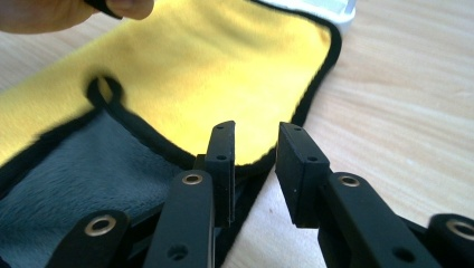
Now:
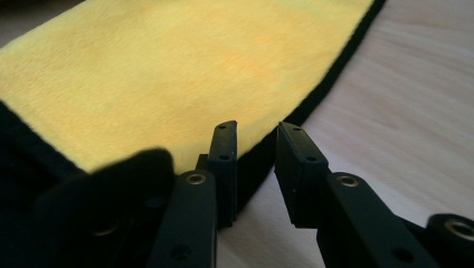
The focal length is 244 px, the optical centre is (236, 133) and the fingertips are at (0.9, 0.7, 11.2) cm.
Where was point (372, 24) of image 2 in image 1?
[324, 80]
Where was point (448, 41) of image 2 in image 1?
[401, 99]
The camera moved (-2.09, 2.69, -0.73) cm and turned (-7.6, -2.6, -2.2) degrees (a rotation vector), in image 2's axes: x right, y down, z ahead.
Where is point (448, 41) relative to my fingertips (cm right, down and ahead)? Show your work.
Match in image 1: (401, 99)
Lens distortion: small
Corrected for the turn = (401, 99) rotated by (7.6, 2.6, 2.2) degrees = (424, 71)
Shift in y = 71 − 41 = 30 px
Pixels from centre = 71 − 133 = -62 px
Depth = (focal length × move down − pixels from centre × move ahead) ÷ shift = (244 × 2.69 − (-62) × (-0.73)) ÷ 30 = (656.36 − 45.26) ÷ 30 = 611.1 ÷ 30 = 20.4 cm
Right of the camera ≈ 17.9 cm
Down from the camera ≈ -7.8 cm
Offset = (right, down, depth) − fingertips = (17.9, -7.8, 20.4) − (0.9, 0.7, 11.2) = (17.0, -8.5, 9.2) cm
Is that point where the fingertips would close? no
